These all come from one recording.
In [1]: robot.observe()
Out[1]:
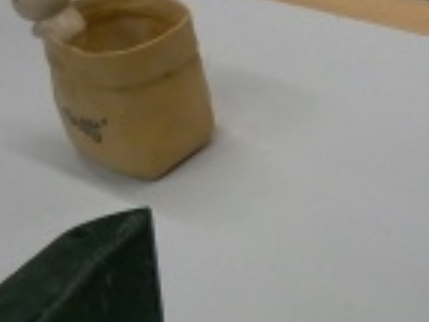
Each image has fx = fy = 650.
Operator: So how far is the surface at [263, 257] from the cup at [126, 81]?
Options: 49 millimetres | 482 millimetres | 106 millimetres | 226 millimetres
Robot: 106 millimetres
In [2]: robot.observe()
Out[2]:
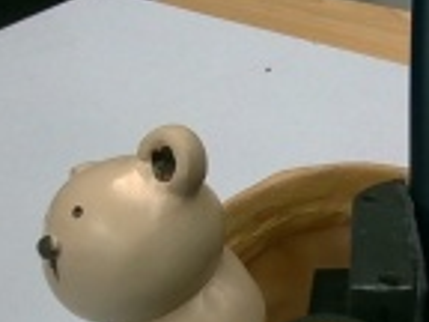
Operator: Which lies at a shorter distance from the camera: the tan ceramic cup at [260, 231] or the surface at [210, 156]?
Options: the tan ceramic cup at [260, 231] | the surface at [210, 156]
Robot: the tan ceramic cup at [260, 231]
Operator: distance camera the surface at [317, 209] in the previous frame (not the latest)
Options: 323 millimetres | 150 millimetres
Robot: 323 millimetres
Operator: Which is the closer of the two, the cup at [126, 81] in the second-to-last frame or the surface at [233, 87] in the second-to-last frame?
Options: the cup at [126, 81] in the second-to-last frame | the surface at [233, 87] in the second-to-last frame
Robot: the cup at [126, 81] in the second-to-last frame
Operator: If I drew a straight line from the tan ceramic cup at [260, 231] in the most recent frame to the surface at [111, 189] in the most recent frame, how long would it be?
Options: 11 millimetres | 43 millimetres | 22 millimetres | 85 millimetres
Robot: 43 millimetres
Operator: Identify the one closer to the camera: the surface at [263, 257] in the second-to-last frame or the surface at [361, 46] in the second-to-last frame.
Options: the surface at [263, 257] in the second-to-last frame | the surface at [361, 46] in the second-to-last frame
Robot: the surface at [263, 257] in the second-to-last frame
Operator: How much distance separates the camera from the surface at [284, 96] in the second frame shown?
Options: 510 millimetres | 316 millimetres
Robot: 316 millimetres
